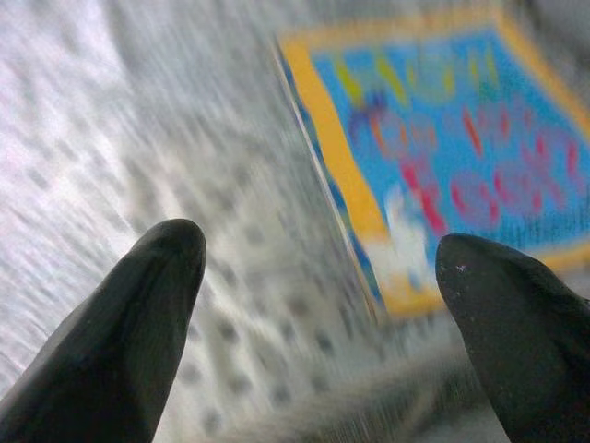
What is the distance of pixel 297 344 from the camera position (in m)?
0.15

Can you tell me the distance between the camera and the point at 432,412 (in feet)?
0.49

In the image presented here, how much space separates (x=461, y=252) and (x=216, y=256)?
107 mm

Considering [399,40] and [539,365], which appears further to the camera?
[399,40]

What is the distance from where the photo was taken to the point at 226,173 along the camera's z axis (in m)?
0.19

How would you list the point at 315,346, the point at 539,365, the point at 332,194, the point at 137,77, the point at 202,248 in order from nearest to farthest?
1. the point at 539,365
2. the point at 202,248
3. the point at 315,346
4. the point at 332,194
5. the point at 137,77

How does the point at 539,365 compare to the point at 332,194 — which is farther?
the point at 332,194

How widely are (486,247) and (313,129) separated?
127mm

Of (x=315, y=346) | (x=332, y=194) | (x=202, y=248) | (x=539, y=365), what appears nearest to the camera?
(x=539, y=365)

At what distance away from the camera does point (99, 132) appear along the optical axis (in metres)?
0.20

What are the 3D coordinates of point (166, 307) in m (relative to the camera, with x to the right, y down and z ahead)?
(-0.026, 0.017, 0.074)

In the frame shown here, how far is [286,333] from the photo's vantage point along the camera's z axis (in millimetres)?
151

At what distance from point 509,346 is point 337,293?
0.09 meters

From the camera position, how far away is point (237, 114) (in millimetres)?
203

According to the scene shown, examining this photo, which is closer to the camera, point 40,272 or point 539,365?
point 539,365

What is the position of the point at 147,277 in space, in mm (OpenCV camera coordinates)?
(-28, 10, 69)

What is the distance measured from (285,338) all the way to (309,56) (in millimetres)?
160

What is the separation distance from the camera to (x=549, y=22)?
236 mm

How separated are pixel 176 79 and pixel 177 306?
0.567 ft

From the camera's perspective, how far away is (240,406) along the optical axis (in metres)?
0.14

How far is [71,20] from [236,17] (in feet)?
0.35

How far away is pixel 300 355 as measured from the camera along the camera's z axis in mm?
147

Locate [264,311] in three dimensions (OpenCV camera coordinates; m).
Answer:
(-0.014, 0.037, 0.155)
